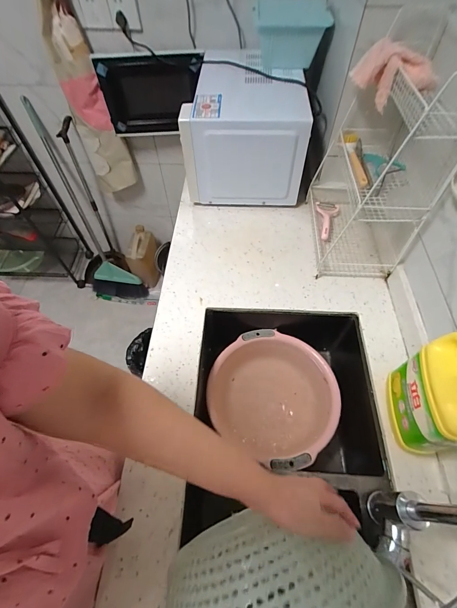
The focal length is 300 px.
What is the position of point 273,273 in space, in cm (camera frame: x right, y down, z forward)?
(11.8, -8.1, 79.3)

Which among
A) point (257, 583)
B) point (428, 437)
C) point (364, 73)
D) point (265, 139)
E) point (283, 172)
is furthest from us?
point (283, 172)

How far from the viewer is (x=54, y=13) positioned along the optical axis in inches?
35.30

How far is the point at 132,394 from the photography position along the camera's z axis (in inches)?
12.24

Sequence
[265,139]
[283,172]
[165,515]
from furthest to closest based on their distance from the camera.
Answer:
[283,172] > [265,139] > [165,515]

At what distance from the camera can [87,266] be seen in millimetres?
1806

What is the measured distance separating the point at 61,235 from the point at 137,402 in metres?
1.746

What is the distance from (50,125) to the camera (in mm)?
1189

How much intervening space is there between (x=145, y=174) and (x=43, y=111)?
428mm

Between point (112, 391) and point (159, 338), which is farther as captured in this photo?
point (159, 338)

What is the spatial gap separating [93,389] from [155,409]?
0.221 feet

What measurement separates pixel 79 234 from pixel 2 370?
1.697 meters

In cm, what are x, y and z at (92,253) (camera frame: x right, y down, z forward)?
(-81.7, -30.6, 180.8)

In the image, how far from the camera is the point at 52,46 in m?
0.966

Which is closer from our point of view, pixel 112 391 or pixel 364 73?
pixel 112 391

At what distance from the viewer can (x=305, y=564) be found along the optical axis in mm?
316

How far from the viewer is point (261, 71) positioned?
0.852m

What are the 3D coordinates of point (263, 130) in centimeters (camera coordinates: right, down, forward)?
(8.5, -41.7, 72.3)

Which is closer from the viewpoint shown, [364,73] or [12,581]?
[12,581]

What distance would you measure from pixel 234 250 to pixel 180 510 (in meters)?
0.602

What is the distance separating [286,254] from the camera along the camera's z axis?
0.832 meters

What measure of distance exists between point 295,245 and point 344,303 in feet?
0.721

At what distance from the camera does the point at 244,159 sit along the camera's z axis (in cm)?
79.8
